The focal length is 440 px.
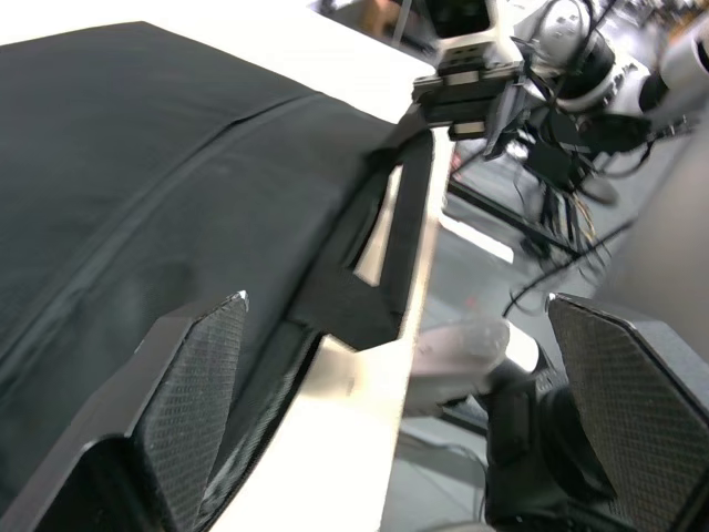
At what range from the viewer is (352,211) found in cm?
27.3

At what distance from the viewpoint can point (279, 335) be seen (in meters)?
0.204

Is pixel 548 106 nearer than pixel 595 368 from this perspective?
No

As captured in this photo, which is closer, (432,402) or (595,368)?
(595,368)

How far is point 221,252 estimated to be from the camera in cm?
20.8

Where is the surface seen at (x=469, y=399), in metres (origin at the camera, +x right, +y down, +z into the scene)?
(0.136, 0.160, 0.514)

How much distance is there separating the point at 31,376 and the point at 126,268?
55 mm

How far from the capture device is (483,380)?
471mm

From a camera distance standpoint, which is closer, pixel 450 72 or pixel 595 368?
pixel 595 368

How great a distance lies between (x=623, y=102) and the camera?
0.391 m

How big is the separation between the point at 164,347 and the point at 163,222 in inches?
6.25

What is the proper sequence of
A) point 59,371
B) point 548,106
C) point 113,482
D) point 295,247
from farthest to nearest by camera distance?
point 548,106, point 295,247, point 59,371, point 113,482

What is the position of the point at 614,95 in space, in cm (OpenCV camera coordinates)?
(23.8, -15.4, 39.2)

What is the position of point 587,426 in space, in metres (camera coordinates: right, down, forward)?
(0.047, 0.032, 0.086)

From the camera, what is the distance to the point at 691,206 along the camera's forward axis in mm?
274

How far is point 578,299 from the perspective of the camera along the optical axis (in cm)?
9.4

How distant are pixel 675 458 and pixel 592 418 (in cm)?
2.2

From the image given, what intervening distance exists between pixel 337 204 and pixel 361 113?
145 mm

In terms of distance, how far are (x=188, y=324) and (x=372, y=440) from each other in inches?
6.10

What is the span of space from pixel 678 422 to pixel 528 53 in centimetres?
33.6

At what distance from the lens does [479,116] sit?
0.293m

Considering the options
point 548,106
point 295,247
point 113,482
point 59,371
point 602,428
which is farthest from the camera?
point 548,106

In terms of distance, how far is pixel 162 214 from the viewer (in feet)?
0.707
